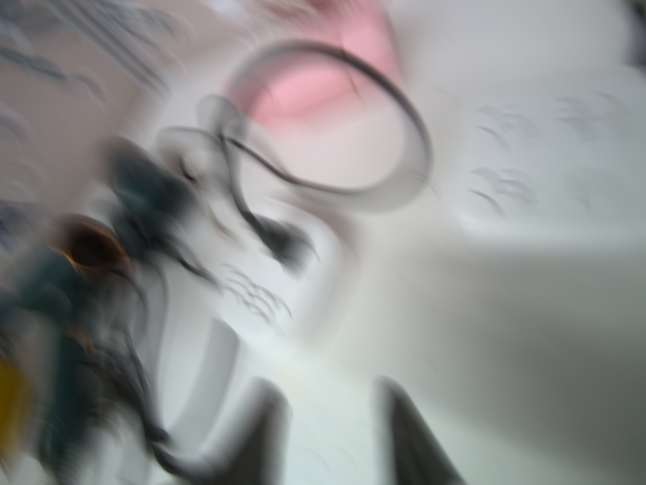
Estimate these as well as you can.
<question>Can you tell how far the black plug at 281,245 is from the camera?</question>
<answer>19.7 centimetres</answer>
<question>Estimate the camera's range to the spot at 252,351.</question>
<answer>23.1 centimetres</answer>
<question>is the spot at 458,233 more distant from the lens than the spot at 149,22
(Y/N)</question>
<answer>N</answer>
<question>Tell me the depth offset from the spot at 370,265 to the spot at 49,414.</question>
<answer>6.7 centimetres</answer>
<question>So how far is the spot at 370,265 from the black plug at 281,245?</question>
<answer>6.6 centimetres</answer>
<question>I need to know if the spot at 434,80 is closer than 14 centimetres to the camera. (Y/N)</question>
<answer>N</answer>
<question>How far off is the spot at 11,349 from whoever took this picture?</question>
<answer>42.1 centimetres</answer>
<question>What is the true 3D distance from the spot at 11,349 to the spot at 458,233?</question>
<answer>60.9 centimetres</answer>
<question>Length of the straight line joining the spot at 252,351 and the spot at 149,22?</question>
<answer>58.7 centimetres</answer>
